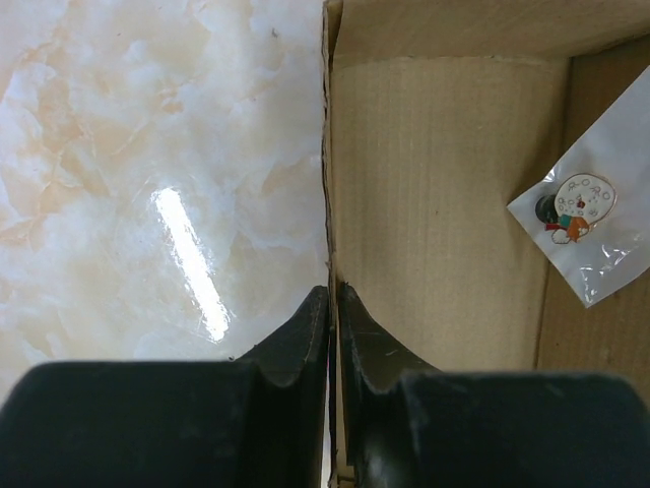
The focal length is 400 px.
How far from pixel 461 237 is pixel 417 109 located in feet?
0.169

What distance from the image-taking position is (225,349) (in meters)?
0.170

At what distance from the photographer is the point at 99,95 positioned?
146 mm

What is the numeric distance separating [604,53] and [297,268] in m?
0.129

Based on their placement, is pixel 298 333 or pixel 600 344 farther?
pixel 600 344

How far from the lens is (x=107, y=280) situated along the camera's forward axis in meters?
0.163

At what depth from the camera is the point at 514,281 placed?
15.9cm

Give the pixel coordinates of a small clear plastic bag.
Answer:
(584,219)

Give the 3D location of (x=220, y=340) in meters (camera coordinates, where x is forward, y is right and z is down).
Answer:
(0.169, -0.047, 0.041)

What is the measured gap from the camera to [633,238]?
0.398ft

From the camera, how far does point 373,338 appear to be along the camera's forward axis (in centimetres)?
9.4

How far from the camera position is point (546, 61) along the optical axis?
0.138 metres

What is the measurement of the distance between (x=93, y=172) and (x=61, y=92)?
0.030 m

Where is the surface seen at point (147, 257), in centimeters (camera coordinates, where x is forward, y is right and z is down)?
(16.1, -7.4, 0.5)

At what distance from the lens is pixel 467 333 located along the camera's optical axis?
166 mm

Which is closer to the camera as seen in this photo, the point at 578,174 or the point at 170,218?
the point at 578,174

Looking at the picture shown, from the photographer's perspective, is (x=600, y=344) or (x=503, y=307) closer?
(x=600, y=344)
